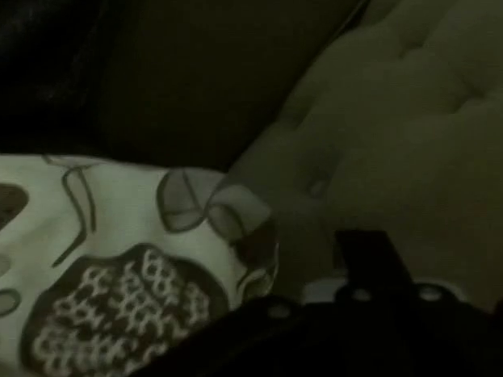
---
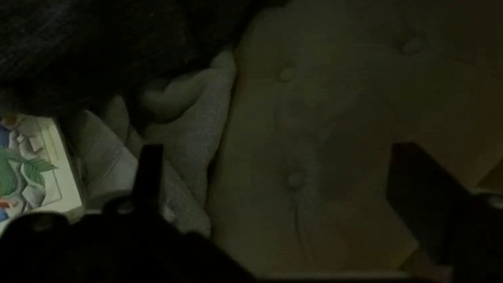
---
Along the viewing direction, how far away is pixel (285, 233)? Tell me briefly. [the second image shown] From the lens, pixel (285, 233) is about 0.407 m away.
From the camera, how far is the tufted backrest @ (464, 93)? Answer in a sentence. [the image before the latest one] The estimated depth of the tufted backrest @ (464, 93) from the camera is 0.436 m.
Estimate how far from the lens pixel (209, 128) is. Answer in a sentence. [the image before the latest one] The distance between the camera and pixel (209, 128) comes out to 0.610 m.
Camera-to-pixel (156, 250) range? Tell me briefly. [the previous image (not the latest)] Pixel (156, 250) sits 0.271 m from the camera.
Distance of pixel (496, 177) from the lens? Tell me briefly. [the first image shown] Pixel (496, 177) sits 0.351 m from the camera.
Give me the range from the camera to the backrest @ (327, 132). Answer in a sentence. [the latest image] Judging by eye, the backrest @ (327, 132) is 0.401 m from the camera.
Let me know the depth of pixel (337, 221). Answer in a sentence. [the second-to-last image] The estimated depth of pixel (337, 221) from the camera is 0.414 m.
